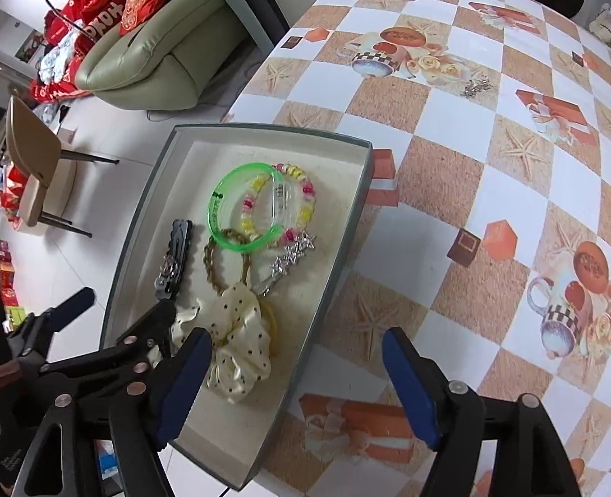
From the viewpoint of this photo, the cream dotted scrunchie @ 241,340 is seventeen centimetres away.
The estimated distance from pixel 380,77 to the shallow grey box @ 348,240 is eighteen centimetres.
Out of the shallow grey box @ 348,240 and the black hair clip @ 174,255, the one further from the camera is the black hair clip.
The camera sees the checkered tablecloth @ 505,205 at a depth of eighteen centimetres.
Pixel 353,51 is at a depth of twenty-five centimetres.
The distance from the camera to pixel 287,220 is twenty-two centimetres.
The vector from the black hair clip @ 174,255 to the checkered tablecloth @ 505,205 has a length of thirty centimetres.
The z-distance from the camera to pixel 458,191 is nineteen centimetres.
